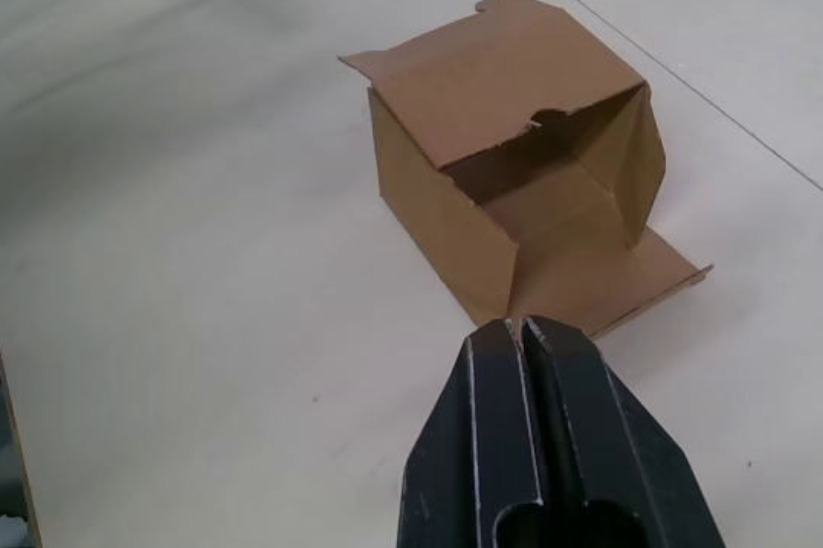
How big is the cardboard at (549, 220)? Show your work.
Real span ≈ 15.6 cm
Edges: (463, 21), (598, 331)
Span in pixels = √((598 − 463)² + (331 − 21)²) = 338 px
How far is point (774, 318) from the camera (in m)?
0.264
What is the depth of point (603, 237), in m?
0.281
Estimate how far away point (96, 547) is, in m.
0.214
